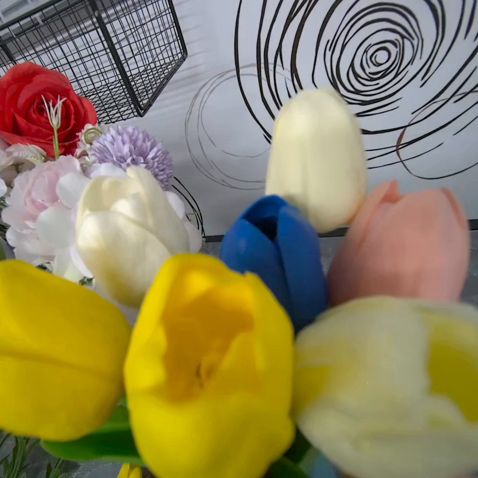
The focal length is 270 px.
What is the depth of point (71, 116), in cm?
21.9
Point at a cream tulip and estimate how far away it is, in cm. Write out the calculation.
Location: (316, 166)
Opposite edges: (270, 152), (366, 167)
Size in pixels = √((366 − 270)² + (167 − 152)²) = 97 px
Real size ≈ 2.9 cm
Distance from the camera = focal length × real size / size in pixels = 270 × 2.9 / 97 = 8.1 cm
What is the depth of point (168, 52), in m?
0.338
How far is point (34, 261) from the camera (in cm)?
15.5
